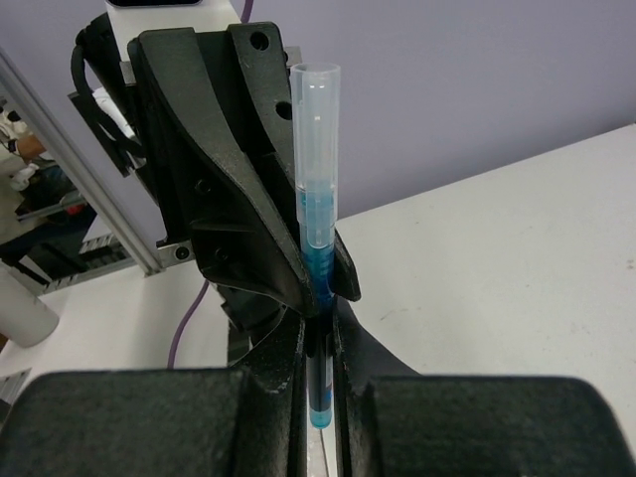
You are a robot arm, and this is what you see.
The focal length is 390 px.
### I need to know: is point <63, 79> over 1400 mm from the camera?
No

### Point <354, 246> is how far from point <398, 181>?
186 mm

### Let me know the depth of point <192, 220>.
163 mm

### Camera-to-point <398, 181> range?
795 mm

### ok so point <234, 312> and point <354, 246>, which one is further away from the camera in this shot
Point <354, 246>

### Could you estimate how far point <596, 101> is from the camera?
758 mm

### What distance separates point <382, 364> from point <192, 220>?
110 mm

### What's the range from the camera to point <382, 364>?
83 mm

